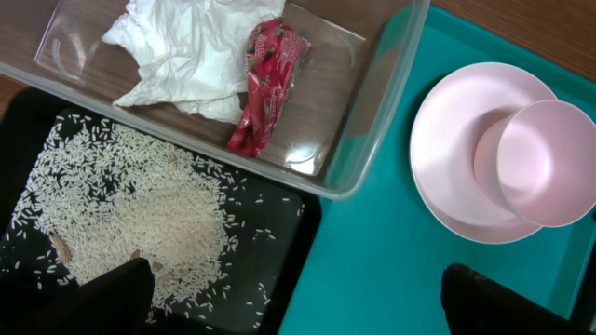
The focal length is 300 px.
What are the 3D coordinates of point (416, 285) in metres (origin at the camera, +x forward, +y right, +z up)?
(0.316, 0.123, -0.123)

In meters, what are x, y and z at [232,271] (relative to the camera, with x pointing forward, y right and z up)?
(0.295, -0.065, -0.100)

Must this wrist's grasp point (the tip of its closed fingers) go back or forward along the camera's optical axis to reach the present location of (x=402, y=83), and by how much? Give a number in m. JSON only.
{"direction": "forward", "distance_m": 0.123}

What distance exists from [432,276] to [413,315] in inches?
1.78

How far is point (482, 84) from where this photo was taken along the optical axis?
0.32m

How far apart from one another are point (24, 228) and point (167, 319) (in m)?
0.15

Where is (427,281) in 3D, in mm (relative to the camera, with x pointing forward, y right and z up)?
(318, 136, -120)

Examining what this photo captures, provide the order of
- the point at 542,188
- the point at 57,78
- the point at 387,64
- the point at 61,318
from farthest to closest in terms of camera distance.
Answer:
the point at 542,188 > the point at 57,78 > the point at 387,64 > the point at 61,318

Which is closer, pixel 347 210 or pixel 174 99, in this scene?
pixel 174 99

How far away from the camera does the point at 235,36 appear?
0.28 metres

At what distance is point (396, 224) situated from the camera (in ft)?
1.03

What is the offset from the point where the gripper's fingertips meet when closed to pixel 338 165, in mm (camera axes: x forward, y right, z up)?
(177, 36, 37)

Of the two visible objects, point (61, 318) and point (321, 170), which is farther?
point (321, 170)

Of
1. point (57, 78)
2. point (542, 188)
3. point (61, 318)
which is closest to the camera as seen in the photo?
point (61, 318)

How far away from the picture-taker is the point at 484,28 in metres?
0.34

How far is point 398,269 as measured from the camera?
12.36 inches

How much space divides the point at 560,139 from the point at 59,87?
18.02 inches

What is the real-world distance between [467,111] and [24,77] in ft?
1.26

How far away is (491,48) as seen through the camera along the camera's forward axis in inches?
12.82

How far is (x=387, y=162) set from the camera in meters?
0.32

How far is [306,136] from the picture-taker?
0.31 metres

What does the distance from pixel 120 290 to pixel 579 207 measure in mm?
391

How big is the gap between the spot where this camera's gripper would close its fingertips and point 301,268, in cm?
21.7

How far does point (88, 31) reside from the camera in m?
0.28

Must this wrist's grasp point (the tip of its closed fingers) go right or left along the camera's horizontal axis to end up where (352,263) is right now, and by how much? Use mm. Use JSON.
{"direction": "right", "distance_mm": 55}

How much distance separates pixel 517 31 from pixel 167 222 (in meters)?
0.43

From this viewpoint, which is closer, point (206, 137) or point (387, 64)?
point (387, 64)
